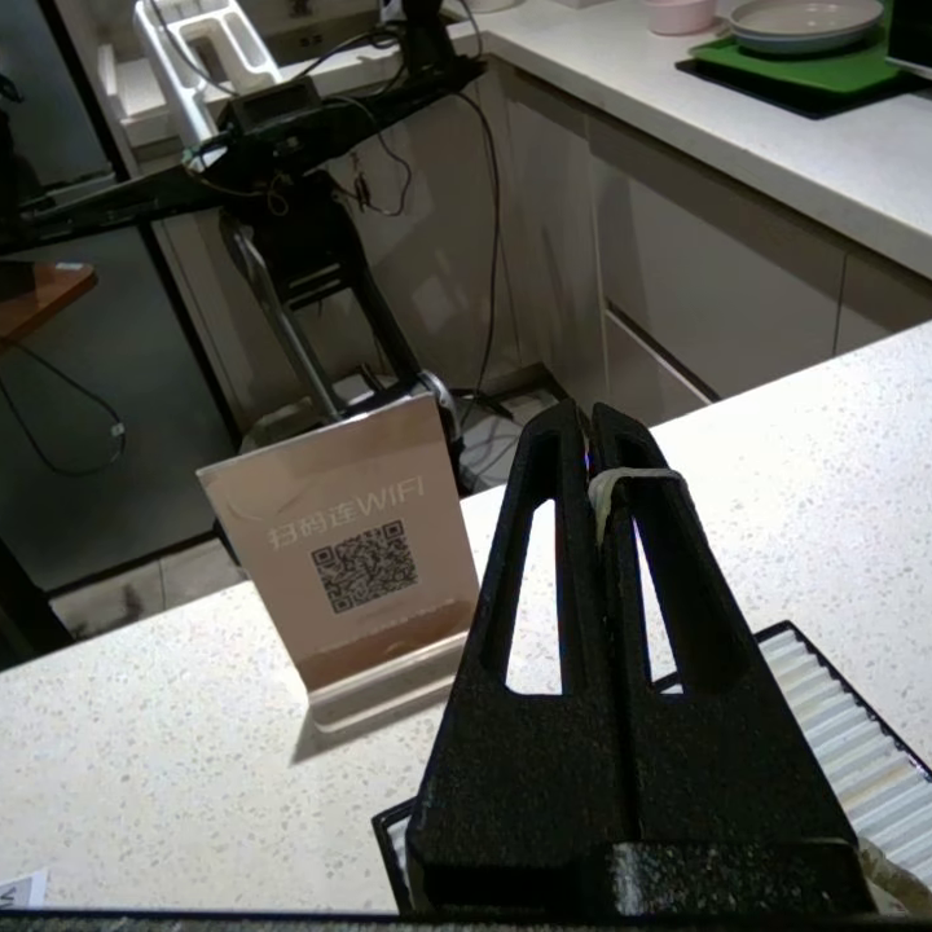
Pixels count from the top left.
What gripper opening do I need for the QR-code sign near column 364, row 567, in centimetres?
4.4
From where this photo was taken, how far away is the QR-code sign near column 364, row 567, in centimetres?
40.3
